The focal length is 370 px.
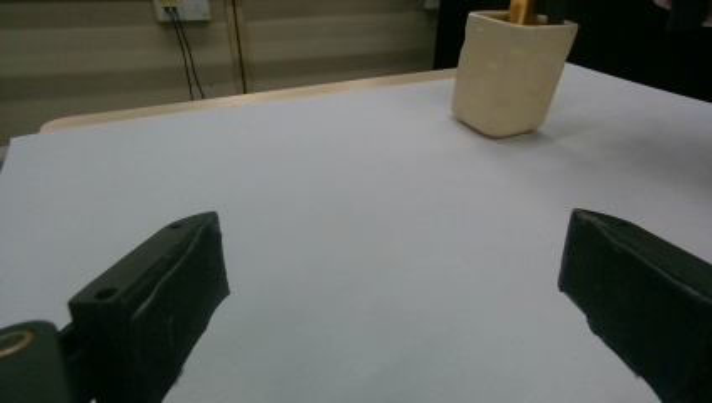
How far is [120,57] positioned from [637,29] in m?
1.490

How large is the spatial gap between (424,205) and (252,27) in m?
1.372

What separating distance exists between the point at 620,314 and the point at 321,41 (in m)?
1.625

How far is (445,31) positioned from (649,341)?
155.6 centimetres

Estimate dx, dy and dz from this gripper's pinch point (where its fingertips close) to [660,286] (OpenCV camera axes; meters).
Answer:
(0.046, 0.008, -0.048)

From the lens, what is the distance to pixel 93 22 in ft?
3.714

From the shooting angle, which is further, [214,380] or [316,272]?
[316,272]

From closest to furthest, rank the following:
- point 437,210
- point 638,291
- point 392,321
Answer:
point 638,291 → point 392,321 → point 437,210

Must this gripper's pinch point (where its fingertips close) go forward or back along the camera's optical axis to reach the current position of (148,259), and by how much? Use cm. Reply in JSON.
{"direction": "back", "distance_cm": 4.7}

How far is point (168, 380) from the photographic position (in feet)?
0.217

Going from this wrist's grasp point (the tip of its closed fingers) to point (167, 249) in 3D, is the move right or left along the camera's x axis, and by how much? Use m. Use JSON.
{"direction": "left", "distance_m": 0.046}

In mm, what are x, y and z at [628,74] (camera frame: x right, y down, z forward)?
(652, -305, 864)

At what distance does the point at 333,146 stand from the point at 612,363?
0.860 ft

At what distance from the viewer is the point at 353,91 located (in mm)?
478

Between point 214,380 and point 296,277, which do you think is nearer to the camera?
point 214,380

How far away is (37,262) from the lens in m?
0.215

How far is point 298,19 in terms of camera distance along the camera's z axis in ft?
4.744

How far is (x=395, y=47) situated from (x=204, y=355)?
1.724 meters

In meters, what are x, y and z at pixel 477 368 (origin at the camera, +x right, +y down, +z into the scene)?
(0.058, 0.079, 0.173)

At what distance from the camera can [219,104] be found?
472 mm

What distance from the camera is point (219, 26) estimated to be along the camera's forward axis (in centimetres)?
132.2

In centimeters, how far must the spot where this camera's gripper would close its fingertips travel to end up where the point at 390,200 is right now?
16.9

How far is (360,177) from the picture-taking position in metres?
0.307

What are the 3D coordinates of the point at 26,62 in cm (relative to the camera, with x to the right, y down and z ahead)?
(-100.5, -42.3, 110.2)

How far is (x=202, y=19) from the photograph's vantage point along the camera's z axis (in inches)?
50.16

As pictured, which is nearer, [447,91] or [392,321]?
[392,321]

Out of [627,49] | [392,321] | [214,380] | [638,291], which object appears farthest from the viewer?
[627,49]
